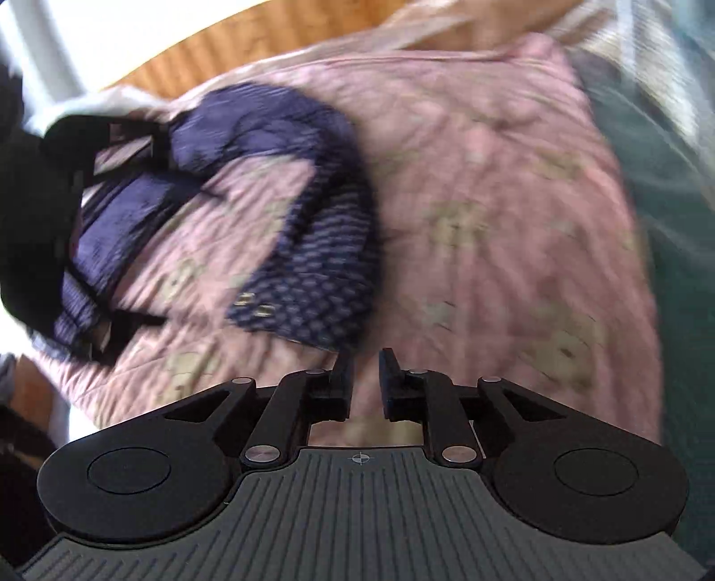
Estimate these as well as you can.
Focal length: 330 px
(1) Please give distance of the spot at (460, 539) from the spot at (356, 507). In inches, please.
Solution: It comes to 0.7 inches.
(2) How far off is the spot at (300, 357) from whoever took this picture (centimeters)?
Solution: I'd say 23.3 centimeters.
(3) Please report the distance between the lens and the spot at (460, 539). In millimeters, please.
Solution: I'd say 40 millimeters.
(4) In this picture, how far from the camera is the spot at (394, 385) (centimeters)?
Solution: Somewhere near 10.0 centimeters.
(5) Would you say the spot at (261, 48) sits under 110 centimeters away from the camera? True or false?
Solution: true
